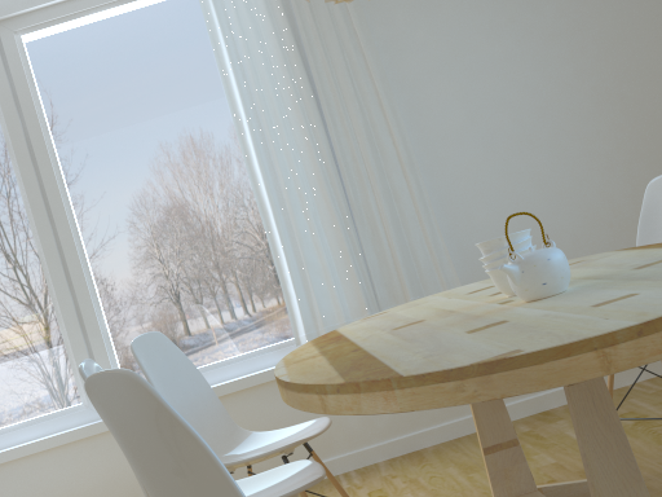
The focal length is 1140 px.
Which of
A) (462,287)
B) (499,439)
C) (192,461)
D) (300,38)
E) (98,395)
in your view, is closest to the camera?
(192,461)

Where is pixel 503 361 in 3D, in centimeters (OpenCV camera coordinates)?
(29, 19, 196)

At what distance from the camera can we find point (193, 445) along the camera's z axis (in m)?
1.85

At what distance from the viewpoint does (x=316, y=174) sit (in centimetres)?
517

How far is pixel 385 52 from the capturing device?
17.4ft

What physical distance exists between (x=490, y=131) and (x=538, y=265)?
8.82ft

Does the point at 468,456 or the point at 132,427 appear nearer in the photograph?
the point at 132,427

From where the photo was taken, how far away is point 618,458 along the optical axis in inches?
92.6

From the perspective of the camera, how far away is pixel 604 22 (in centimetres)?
538

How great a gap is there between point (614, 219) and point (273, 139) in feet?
5.29

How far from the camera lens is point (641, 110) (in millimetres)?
5385

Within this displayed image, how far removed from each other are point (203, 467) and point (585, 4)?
4.07 metres

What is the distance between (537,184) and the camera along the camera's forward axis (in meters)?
5.34

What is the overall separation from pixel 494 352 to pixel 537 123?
136 inches

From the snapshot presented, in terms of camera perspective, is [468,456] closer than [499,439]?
No

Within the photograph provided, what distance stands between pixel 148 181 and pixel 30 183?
0.55 metres

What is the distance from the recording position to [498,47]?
210 inches

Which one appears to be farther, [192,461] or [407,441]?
[407,441]

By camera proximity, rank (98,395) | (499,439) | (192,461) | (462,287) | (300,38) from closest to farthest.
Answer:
(192,461) < (98,395) < (499,439) < (462,287) < (300,38)

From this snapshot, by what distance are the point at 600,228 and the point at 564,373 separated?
3559mm

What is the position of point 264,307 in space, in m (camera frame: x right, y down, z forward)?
(-0.31, 0.27, 5.34)

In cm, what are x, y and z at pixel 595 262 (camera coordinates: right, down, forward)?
(76, 4, 337)

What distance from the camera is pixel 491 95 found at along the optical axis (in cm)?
534
